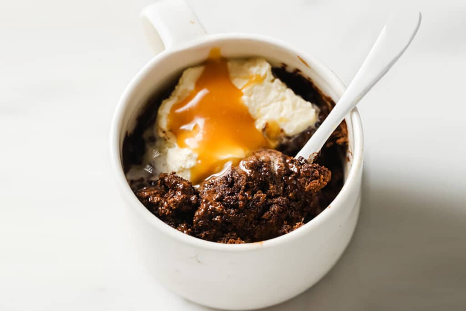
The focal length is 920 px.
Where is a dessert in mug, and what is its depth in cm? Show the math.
Pixel: (235, 152)
Edge pixels: (123, 159), (346, 142)
Size in pixels = √((346 - 123)² + (159 - 142)²) = 224 px
Real size ≈ 8.0 cm
Distance from the camera = focal length × real size / size in pixels = 920 × 8.0 / 224 = 32.9 cm
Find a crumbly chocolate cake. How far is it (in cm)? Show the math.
Pixel: (247, 183)
Edge pixels: (143, 202), (342, 163)
Size in pixels = √((342 - 143)² + (202 - 163)²) = 203 px
Real size ≈ 6.9 cm
Distance from the camera = focal length × real size / size in pixels = 920 × 6.9 / 203 = 31.3 cm
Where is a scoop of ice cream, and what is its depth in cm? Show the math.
Pixel: (257, 103)
Edge pixels: (149, 151), (294, 93)
Size in pixels = √((294 - 149)² + (151 - 93)²) = 156 px
Real size ≈ 5.7 cm
Distance from the camera = focal length × real size / size in pixels = 920 × 5.7 / 156 = 33.6 cm
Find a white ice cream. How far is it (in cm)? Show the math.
Pixel: (257, 104)
Edge pixels: (149, 148), (291, 90)
Size in pixels = √((291 - 149)² + (148 - 90)²) = 153 px
Real size ≈ 5.6 cm
Distance from the camera = focal length × real size / size in pixels = 920 × 5.6 / 153 = 33.7 cm
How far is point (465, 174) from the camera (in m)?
0.366
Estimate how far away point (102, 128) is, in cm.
38.8
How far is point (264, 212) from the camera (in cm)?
31.1
